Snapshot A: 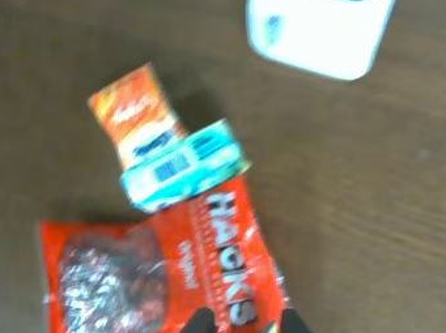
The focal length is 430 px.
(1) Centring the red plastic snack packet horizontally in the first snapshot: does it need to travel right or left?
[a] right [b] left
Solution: [a] right
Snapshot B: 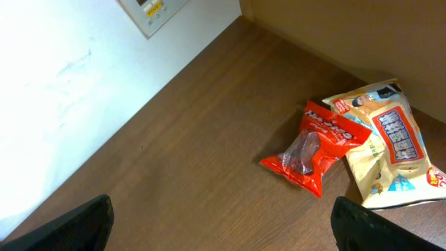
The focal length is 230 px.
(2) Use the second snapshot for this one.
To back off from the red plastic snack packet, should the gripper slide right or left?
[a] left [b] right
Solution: [a] left
